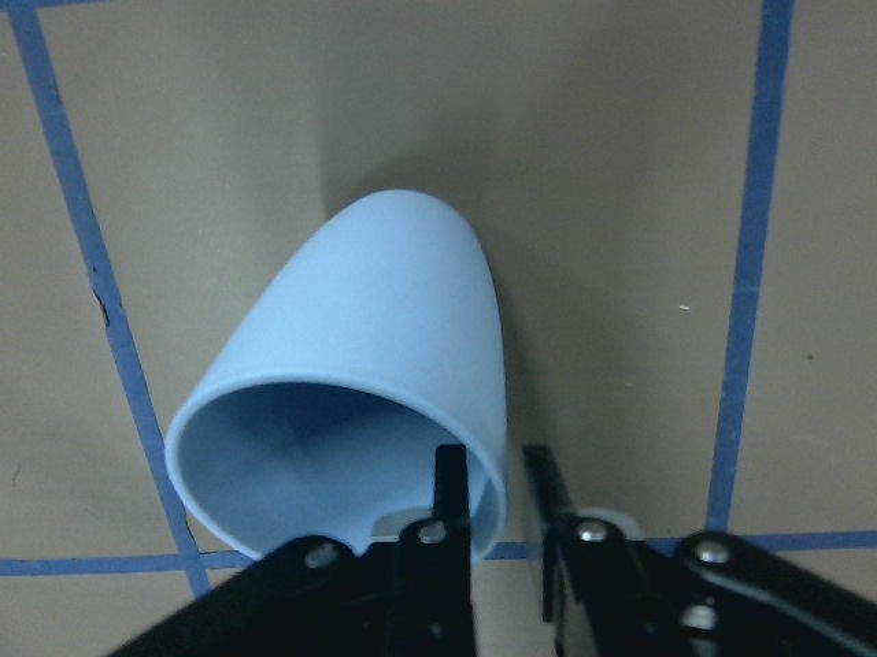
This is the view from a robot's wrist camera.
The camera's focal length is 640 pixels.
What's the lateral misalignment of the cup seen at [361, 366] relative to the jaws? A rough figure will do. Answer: Left 3 cm.
